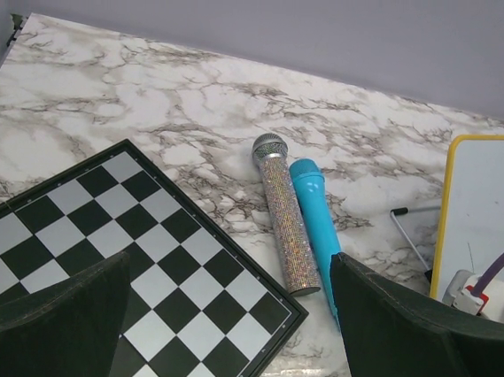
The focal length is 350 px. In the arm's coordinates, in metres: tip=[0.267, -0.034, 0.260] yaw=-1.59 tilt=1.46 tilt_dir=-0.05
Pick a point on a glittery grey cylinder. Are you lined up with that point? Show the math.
Glittery grey cylinder: at (301, 276)
Where the gripper would land if lowered straight down: (179, 360)
Offset right in the image ≈ 0.128 m
Offset up in the image ≈ 0.094 m
Image right, in the arm's axes = (cos(yaw), sin(yaw)) = (cos(-1.59), sin(-1.59)) = (-0.019, -1.000)
Image up, in the arm's axes = (-sin(yaw), cos(yaw)) = (1.000, -0.019)
Move = offset right × image right + offset up × image up = 0.128 × (-0.019, -1.000) + 0.094 × (1.000, -0.019) = (0.092, -0.130) m
Target = tip + move = (0.267, -0.034) + (0.092, -0.130) = (0.359, -0.164) m
Length of the move = √(0.092² + (-0.130)²) = 0.159 m
Lined up (within 0.02 m)? 0.159 ≥ 0.02, so no
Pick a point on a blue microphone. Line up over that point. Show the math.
Blue microphone: at (307, 177)
Where the gripper would land if lowered straight down: (179, 360)
Offset right in the image ≈ 0.145 m
Offset up in the image ≈ 0.235 m
Image right, in the arm's axes = (cos(yaw), sin(yaw)) = (cos(-1.59), sin(-1.59)) = (-0.019, -1.000)
Image up, in the arm's axes = (-sin(yaw), cos(yaw)) = (1.000, -0.019)
Move = offset right × image right + offset up × image up = 0.145 × (-0.019, -1.000) + 0.235 × (1.000, -0.019) = (0.232, -0.149) m
Target = tip + move = (0.267, -0.034) + (0.232, -0.149) = (0.499, -0.183) m
Length of the move = √(0.232² + (-0.149)²) = 0.276 m
Lined up before the move (within 0.02 m)? 0.276 ≥ 0.02, so no
